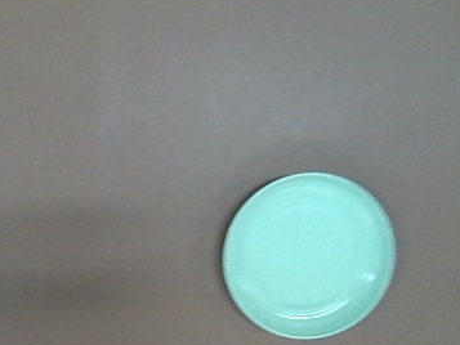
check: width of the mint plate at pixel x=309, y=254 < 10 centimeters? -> no
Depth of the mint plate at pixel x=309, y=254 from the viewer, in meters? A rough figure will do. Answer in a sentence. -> The estimated depth of the mint plate at pixel x=309, y=254 from the camera is 0.60 meters.
